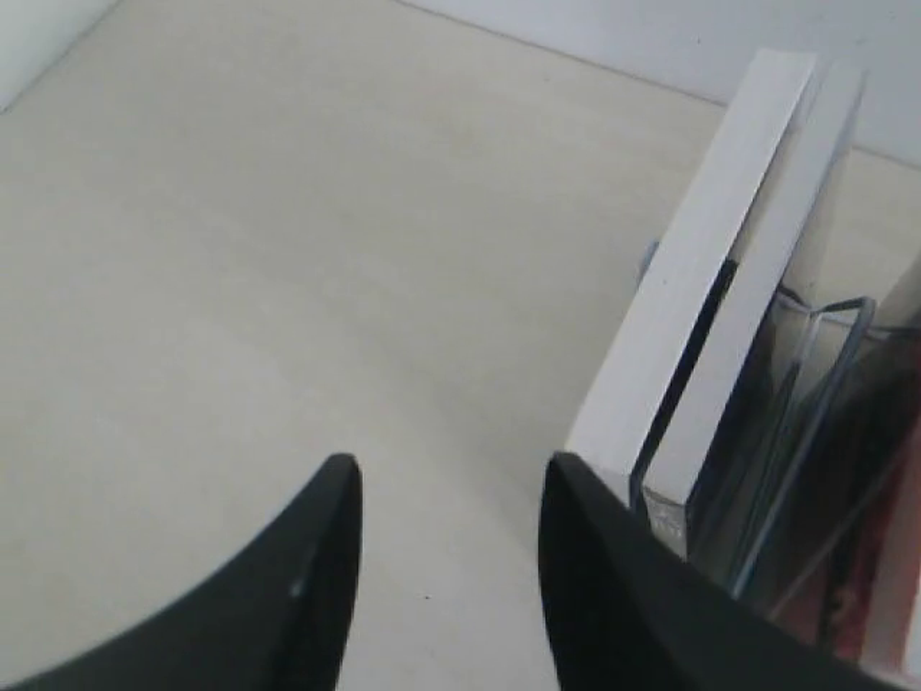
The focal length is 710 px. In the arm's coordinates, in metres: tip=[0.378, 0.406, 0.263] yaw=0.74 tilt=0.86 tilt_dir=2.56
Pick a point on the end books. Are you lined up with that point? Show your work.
End books: at (718, 245)
Going straight down, the gripper lands at: (590, 618)
Offset right in the image ≈ 0.058 m
Offset up in the image ≈ 0.081 m
Image right, in the arm's axes = (cos(yaw), sin(yaw)) = (cos(0.74), sin(0.74)) = (0.738, 0.674)
Image up, in the arm's axes = (-sin(yaw), cos(yaw)) = (-0.674, 0.738)
Move = offset right × image right + offset up × image up = 0.058 × (0.738, 0.674) + 0.081 × (-0.674, 0.738) = (-0.012, 0.099) m
Goal = tip + move = (0.378, 0.406) + (-0.012, 0.099) = (0.366, 0.505) m
Length of the move = √((-0.012)² + 0.099²) = 0.100 m
Lined up (within 0.02 m)? 0.100 ≥ 0.02, so no
